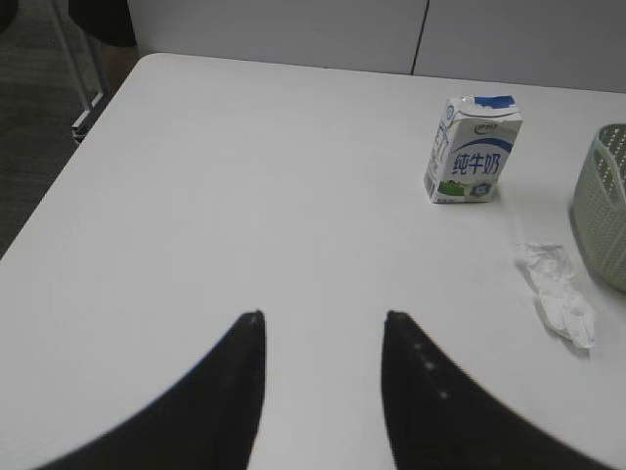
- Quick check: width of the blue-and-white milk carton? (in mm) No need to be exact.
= 74
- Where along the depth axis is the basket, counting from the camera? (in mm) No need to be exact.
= 425
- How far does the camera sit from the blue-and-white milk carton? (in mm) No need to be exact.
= 468
